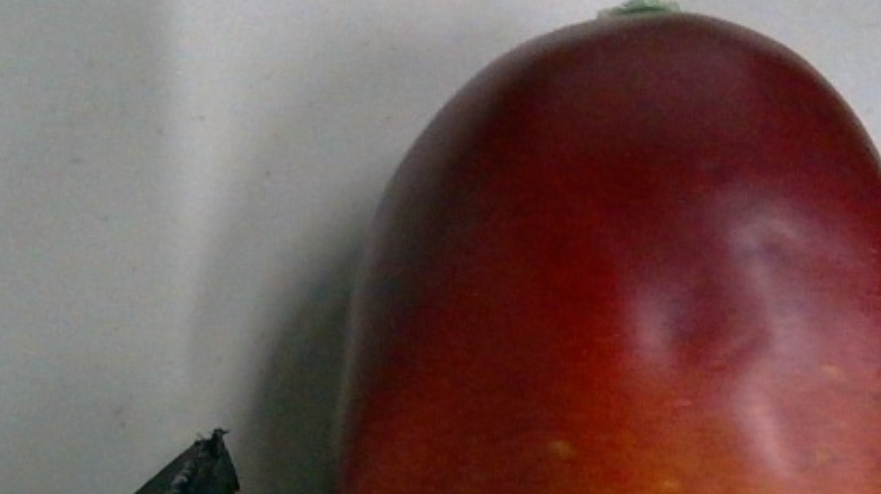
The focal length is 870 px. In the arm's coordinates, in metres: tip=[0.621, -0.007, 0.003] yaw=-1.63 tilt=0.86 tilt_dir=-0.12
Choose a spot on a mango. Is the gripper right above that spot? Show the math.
Mango: at (676, 406)
Going straight down, the gripper lands at: (576, 448)
Error right in the image ≈ 0.002 m
Error up in the image ≈ -0.002 m
Image right, in the arm's axes = (cos(yaw), sin(yaw)) = (cos(-1.63), sin(-1.63)) = (-0.059, -0.998)
Image up, in the arm's axes = (-sin(yaw), cos(yaw)) = (0.998, -0.059)
Move = error right · image right + error up · image up = 0.002 · (-0.059, -0.998) + (-0.002) · (0.998, -0.059) = (-0.002, -0.002) m
New position = tip + move = (0.621, -0.007) + (-0.002, -0.002) = (0.619, -0.009) m
Length of the move = √((-0.002)² + (-0.002)²) = 0.003 m
Lined up (within 0.02 m)? 0.003 < 0.02, so yes
